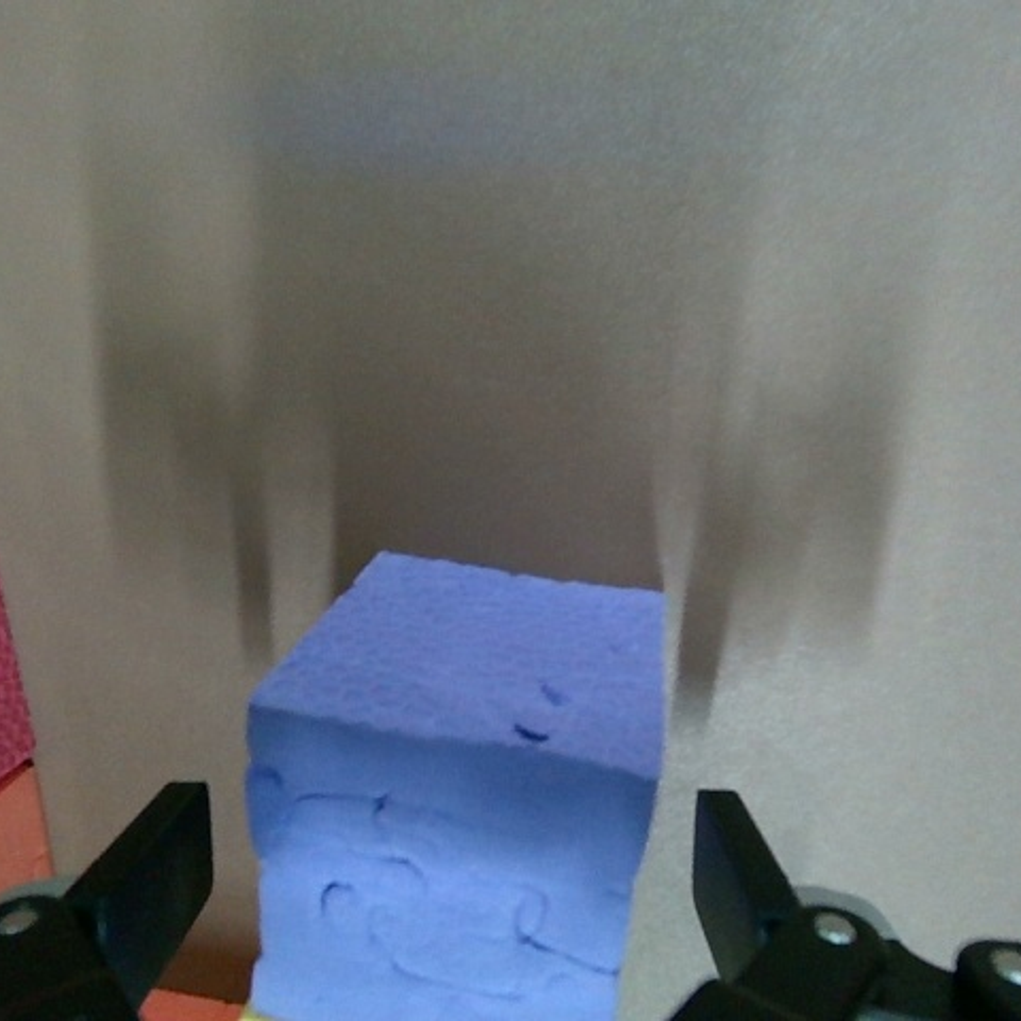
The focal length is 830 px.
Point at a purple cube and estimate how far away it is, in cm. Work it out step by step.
Position in the image: (452, 800)
Edge pixels: (247, 787), (654, 787)
Span in pixels = 654 - 247 = 407 px
True span ≈ 5.8 cm
Depth = focal length · true span / span in pixels = 830 · 5.8 / 407 = 11.8 cm
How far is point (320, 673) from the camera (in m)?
0.124
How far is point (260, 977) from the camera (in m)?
0.130
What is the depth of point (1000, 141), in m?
0.131
